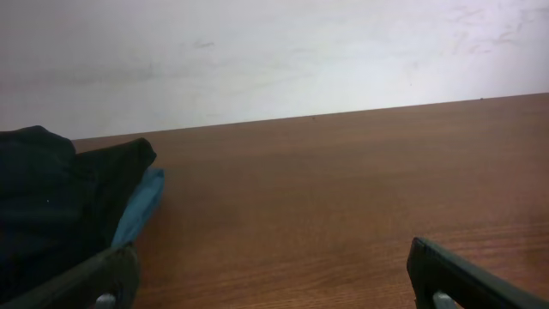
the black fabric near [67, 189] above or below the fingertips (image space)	above
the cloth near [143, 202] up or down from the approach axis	down
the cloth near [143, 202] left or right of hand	left
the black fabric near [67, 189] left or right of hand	left
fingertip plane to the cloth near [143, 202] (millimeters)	219
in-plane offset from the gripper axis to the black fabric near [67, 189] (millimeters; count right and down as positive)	[-152, 39]
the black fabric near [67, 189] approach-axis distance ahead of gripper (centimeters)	10.0
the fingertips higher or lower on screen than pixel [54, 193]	lower
